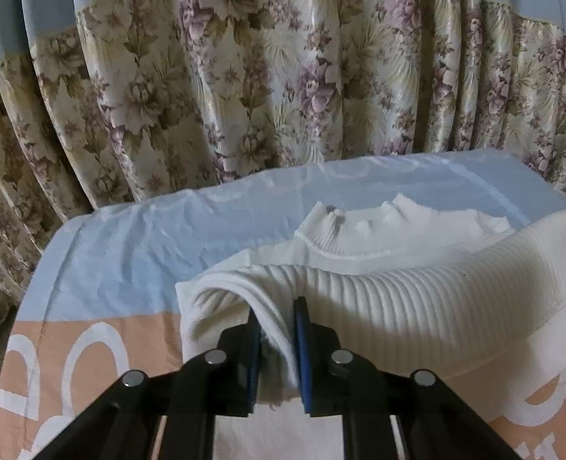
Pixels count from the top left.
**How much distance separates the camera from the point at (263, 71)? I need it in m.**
0.561

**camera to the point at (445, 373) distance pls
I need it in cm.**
10.4

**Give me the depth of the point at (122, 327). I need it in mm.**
251

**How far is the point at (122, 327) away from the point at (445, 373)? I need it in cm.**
30.1

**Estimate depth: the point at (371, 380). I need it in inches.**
2.5

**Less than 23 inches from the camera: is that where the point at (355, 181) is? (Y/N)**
Y.

